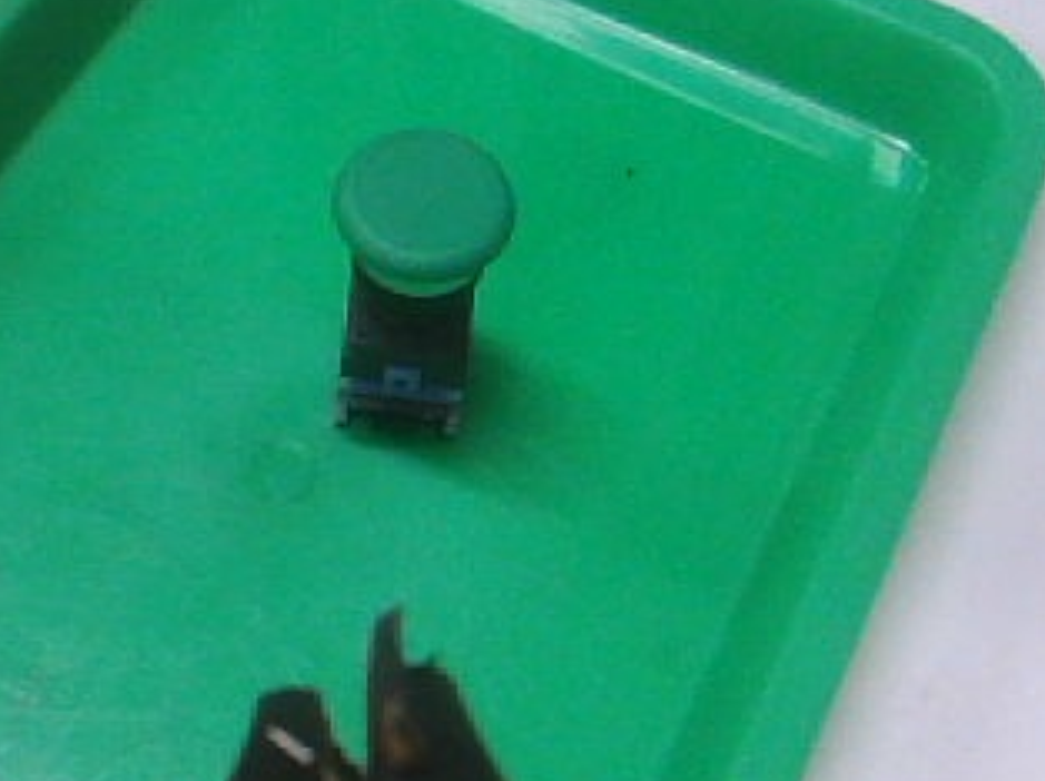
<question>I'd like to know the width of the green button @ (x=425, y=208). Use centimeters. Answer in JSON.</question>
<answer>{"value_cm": 3.7}</answer>
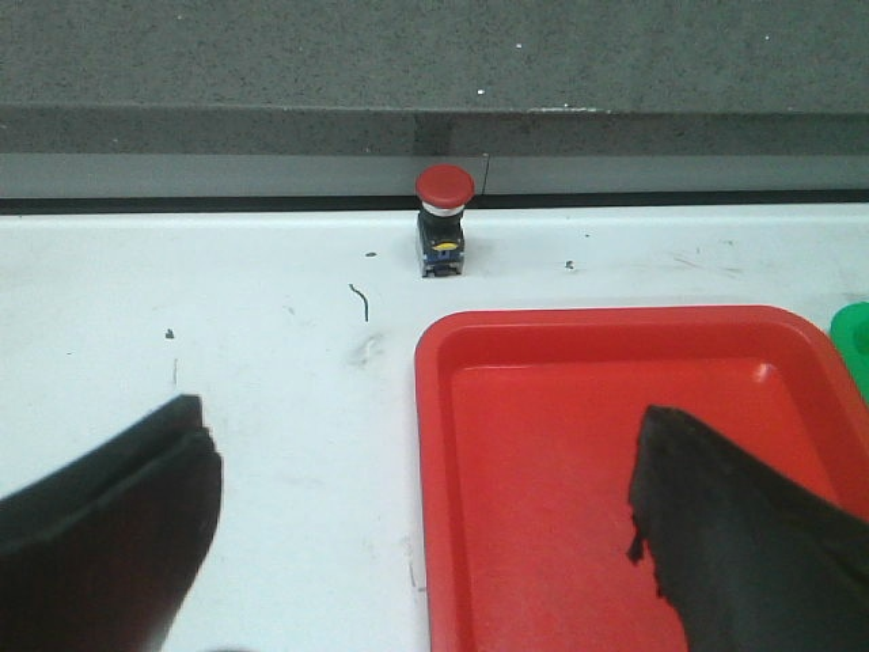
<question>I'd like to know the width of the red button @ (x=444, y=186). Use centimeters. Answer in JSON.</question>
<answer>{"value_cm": 3.8}</answer>
